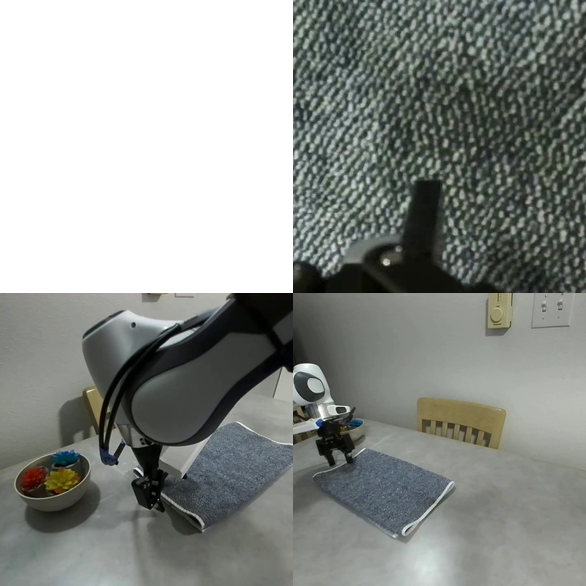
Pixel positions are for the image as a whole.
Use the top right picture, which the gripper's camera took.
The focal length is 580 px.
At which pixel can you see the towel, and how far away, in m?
(384,47), 0.185 m

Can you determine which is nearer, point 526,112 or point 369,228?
point 526,112

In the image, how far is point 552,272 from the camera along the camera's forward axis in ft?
0.58

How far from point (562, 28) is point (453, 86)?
1.48 inches

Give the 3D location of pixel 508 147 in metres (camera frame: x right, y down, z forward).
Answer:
(0.022, 0.000, 0.178)

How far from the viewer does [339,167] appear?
0.20 metres

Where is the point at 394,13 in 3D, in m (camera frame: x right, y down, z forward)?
(-0.014, -0.042, 0.184)

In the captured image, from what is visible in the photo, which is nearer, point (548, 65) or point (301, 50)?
point (548, 65)

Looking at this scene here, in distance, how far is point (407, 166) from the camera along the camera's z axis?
7.37 inches

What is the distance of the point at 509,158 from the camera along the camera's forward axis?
178 mm

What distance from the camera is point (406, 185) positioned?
188 mm

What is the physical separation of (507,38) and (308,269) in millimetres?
93

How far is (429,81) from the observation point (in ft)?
0.59

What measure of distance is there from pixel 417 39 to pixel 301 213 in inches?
2.84

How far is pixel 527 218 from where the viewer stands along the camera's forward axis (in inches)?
6.97

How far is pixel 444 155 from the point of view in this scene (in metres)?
0.18

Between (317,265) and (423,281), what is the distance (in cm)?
10.3
